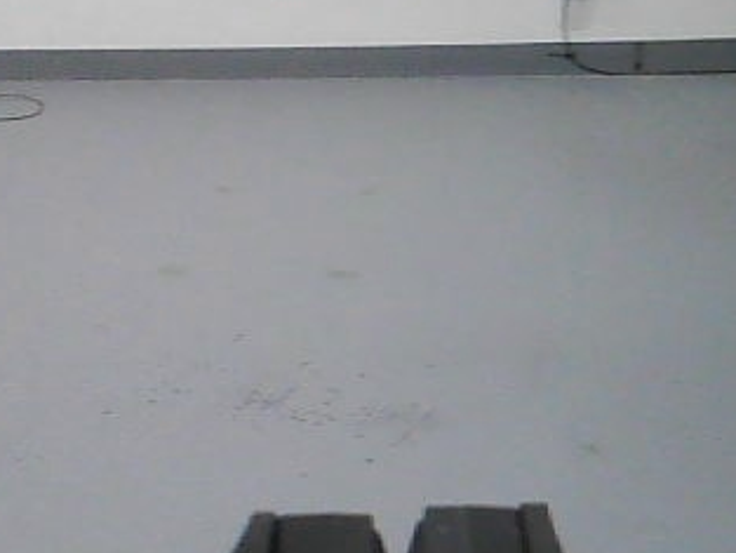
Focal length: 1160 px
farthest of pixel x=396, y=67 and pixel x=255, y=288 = Pixel x=396, y=67
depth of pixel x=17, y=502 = 1.6 m
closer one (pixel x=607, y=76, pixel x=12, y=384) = Pixel x=12, y=384
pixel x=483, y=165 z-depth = 2.8 m
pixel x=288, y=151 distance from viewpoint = 2.9 m
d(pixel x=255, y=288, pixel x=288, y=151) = 0.8 m
